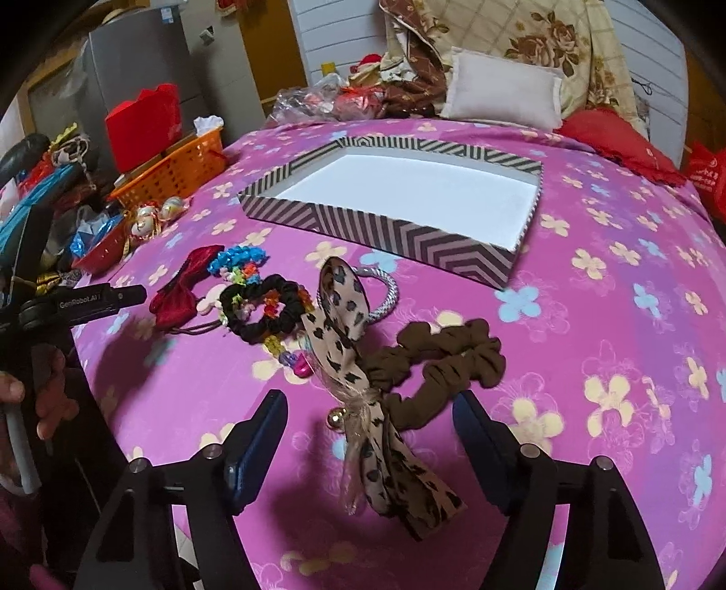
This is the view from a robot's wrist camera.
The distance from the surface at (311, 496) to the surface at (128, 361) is 234 mm.
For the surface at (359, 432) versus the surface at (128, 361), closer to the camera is the surface at (359, 432).
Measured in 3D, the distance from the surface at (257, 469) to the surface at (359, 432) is 59 mm.
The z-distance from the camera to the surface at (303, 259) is 247 mm.
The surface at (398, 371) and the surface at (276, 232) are 224 mm apart.
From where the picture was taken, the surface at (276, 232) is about 291 mm away.
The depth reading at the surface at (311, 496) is 123 mm.
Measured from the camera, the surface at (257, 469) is 75 mm away.
